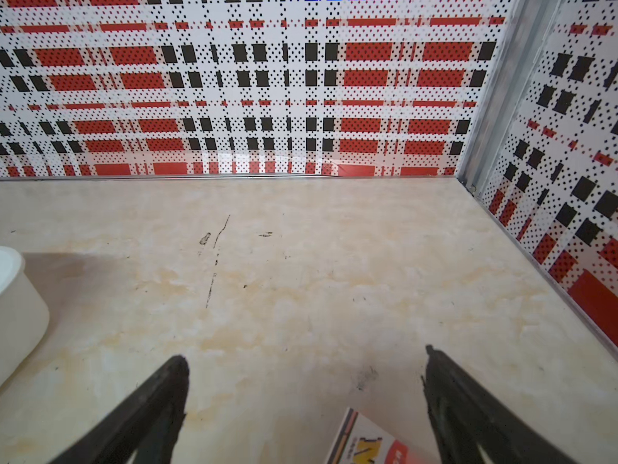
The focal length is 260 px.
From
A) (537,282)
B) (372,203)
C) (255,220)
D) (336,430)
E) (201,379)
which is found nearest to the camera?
(336,430)

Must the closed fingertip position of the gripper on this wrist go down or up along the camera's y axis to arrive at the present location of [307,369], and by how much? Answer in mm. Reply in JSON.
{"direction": "down", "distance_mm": 52}

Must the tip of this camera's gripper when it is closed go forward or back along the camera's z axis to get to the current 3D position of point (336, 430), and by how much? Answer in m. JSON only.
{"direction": "forward", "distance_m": 0.081}

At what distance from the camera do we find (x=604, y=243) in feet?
0.898

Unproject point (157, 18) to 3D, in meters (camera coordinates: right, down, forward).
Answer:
(-0.218, -0.288, 0.363)

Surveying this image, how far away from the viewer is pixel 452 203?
37.3cm

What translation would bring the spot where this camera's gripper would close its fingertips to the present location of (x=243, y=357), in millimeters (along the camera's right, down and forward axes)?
(-51, 47, 117)

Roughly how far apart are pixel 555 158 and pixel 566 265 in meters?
0.123

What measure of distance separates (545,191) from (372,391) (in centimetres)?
33.7

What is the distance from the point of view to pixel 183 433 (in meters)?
0.175

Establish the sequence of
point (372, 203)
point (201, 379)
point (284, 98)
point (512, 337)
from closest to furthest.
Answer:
point (201, 379) → point (512, 337) → point (372, 203) → point (284, 98)

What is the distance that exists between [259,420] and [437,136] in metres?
0.454

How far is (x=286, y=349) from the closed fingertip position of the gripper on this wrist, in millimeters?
130

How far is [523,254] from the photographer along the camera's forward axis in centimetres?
29.4

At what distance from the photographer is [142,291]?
26.2cm

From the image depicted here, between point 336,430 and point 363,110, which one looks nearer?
point 336,430

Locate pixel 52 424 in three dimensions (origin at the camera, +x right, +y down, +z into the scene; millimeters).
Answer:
(-176, 123, 177)

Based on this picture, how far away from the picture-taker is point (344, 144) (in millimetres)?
463

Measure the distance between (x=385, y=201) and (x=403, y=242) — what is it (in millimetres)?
87

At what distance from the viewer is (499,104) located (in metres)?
0.383

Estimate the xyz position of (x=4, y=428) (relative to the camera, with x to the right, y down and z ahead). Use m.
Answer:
(-0.207, 0.124, 0.175)

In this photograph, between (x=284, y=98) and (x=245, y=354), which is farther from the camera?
(x=284, y=98)

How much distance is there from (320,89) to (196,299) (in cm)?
34.6

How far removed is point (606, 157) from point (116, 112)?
2.208ft

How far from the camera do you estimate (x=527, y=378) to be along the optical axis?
20.0cm

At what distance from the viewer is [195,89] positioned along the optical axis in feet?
1.377
